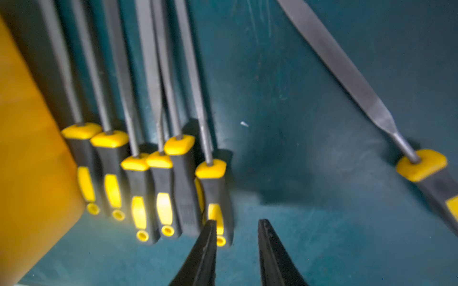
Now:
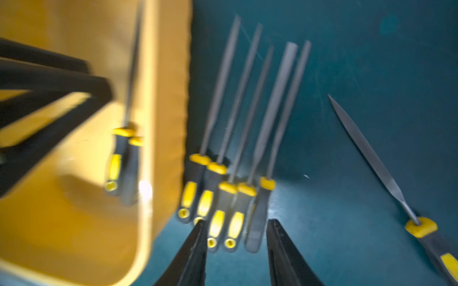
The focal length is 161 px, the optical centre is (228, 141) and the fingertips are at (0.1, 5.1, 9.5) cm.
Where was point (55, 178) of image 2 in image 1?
out of view
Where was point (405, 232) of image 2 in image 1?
[396, 175]
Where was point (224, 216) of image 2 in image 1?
[144, 202]
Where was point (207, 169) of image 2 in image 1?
[94, 146]
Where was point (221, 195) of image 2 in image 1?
[130, 176]
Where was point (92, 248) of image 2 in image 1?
out of view
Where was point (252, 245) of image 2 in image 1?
[191, 227]
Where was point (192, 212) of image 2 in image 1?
[103, 206]
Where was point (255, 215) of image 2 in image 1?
[178, 191]
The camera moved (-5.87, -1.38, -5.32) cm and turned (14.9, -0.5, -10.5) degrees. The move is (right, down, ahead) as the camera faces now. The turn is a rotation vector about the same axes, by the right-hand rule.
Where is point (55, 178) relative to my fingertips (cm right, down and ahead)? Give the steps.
Match in image 1: out of view, so can't triangulate
Estimated depth ≈ 16.6 cm
Right of the camera ≈ -18.0 cm
Down from the camera ≈ 3.5 cm
From the fingertips = (right, down, depth) - fingertips = (-18.0, 3.5, 16.6) - (0.1, 5.1, 9.5) = (-18.1, -1.6, 7.1) cm
Between the fingers? no
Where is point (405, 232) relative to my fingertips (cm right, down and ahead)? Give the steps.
Match in image 1: (396, 175)
Lens distortion: small, but non-square pixels can throw off triangulation
Estimated depth ≈ 13.5 cm
Right of the camera ≈ 14.9 cm
Down from the camera ≈ 7.1 cm
From the fingertips = (right, down, depth) - fingertips = (14.9, 7.1, 13.5) - (0.1, 5.1, 9.5) = (14.8, 2.0, 4.0) cm
Between the fingers? no
